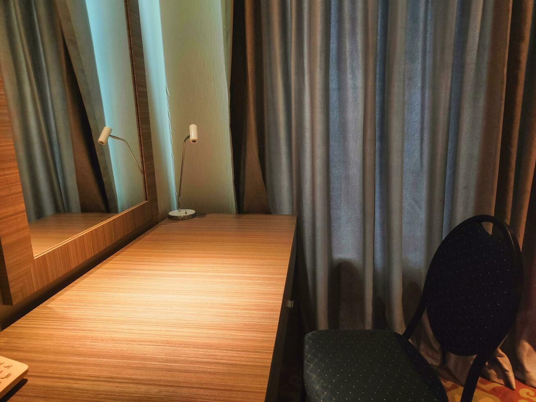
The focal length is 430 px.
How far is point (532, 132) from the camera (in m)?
1.660
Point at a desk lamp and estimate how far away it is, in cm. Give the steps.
Pixel: (183, 212)
Endpoints: (179, 220), (191, 124)
Span in the image = sqrt((191 - 179)^2 + (220 - 124)^2) = 97 px
Real span: about 41.4 cm
Depth = focal length * real span / span in the image = 430 * 41.4 / 97 = 183.5 cm
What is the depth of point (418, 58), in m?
1.732
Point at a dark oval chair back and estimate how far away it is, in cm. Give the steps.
Pixel: (474, 286)
Endpoints: (461, 354), (486, 215)
Span in the image = sqrt((486 - 461)^2 + (354 - 215)^2) = 141 px
Real span: about 41.8 cm
Depth = focal length * real span / span in the image = 430 * 41.8 / 141 = 127.5 cm
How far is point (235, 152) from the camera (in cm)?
187.6
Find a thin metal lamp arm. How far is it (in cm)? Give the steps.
Pixel: (181, 172)
Endpoints: (178, 209), (188, 135)
Span in the image = sqrt((188 - 178)^2 + (209 - 135)^2) = 75 px
Real span: about 31.8 cm
Depth = focal length * real span / span in the image = 430 * 31.8 / 75 = 182.3 cm
